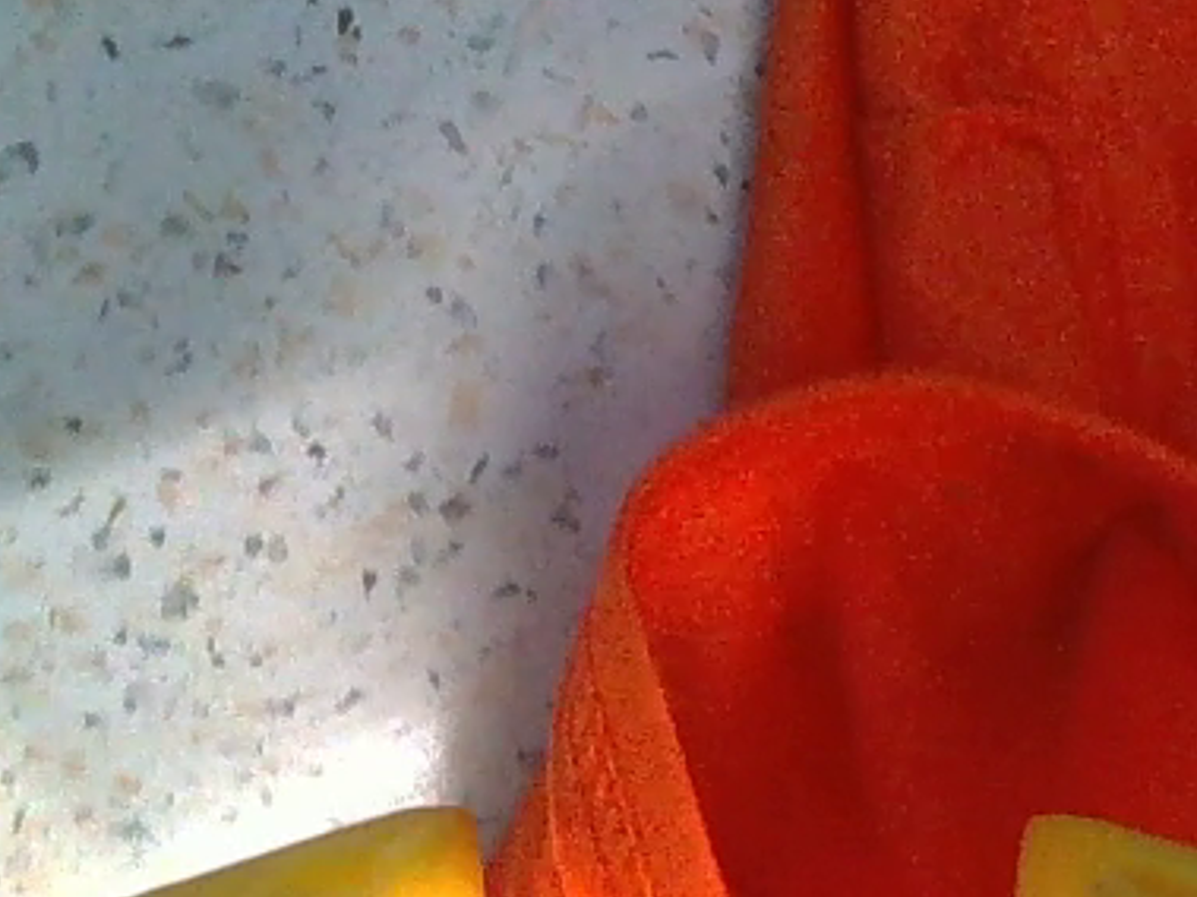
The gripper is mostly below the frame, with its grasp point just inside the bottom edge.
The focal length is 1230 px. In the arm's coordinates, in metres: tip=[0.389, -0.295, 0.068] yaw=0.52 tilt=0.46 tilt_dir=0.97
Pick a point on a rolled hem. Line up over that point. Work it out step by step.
Rolled hem: pixel (671, 623)
Going straight down, the gripper lands at: (557, 613)
Offset right in the image ≈ 0.007 m
Offset up in the image ≈ 0.005 m
Image right, in the arm's axes = (cos(yaw), sin(yaw)) = (cos(0.52), sin(0.52)) = (0.868, 0.497)
Image up, in the arm's axes = (-sin(yaw), cos(yaw)) = (-0.497, 0.868)
Move = offset right · image right + offset up · image up = 0.007 · (0.868, 0.497) + 0.005 · (-0.497, 0.868) = (0.004, 0.008) m
Goal = tip + move = (0.389, -0.295) + (0.004, 0.008) = (0.393, -0.287) m
Length of the move = √(0.004² + 0.008²) = 0.009 m
Lined up already (within 0.02 m)? 0.009 < 0.02, so yes
